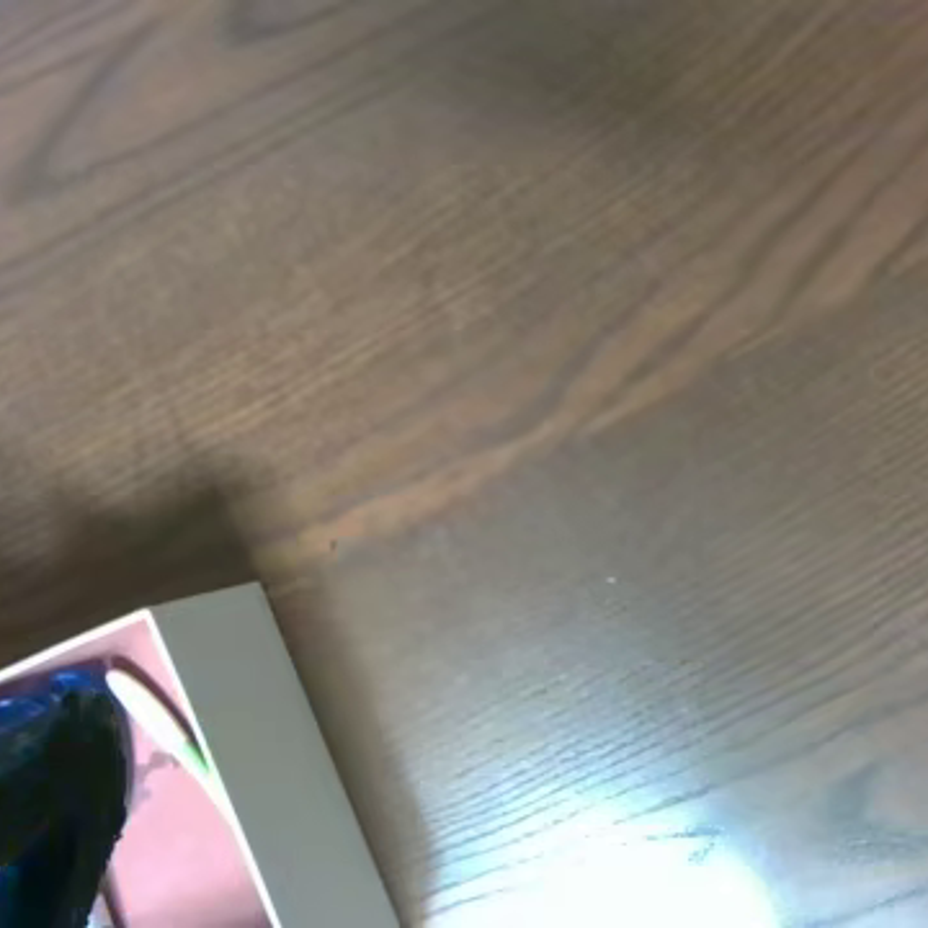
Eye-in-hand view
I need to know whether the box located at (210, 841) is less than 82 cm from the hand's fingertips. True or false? True
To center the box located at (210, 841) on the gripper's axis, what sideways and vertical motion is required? 15.4 cm left, then 25.4 cm down
